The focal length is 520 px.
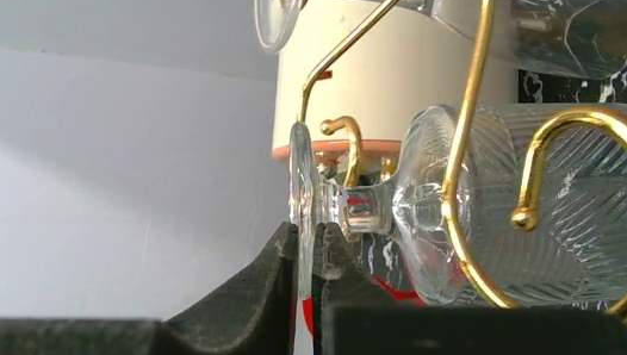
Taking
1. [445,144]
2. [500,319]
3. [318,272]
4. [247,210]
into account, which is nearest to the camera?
[500,319]

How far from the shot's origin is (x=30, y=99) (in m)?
0.899

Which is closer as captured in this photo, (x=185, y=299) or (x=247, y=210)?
(x=185, y=299)

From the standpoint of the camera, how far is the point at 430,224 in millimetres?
153

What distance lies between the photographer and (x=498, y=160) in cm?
15.4

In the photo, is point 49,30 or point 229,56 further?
point 229,56

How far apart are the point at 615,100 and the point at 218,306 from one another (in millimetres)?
463

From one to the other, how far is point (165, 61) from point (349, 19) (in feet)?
2.096

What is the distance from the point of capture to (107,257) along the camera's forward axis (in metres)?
0.906

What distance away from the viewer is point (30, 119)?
0.894 m

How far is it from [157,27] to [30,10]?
0.185 meters

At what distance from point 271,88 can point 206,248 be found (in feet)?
1.147

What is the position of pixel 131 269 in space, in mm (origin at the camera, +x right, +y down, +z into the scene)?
(-319, 162, 919)

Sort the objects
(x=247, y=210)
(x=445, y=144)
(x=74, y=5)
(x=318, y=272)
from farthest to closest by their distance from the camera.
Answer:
(x=247, y=210) > (x=74, y=5) > (x=445, y=144) > (x=318, y=272)

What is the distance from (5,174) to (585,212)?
927 millimetres

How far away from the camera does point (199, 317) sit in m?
0.080

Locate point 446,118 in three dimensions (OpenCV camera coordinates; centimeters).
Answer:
(4.2, -1.9, 16.1)

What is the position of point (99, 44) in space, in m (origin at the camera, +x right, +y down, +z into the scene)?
(-0.372, -0.231, 0.907)

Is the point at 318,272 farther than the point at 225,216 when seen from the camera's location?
No

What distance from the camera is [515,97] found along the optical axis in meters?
0.474

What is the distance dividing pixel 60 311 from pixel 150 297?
0.143 metres

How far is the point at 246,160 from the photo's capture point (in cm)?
102.8

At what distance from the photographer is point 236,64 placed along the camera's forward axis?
0.994m
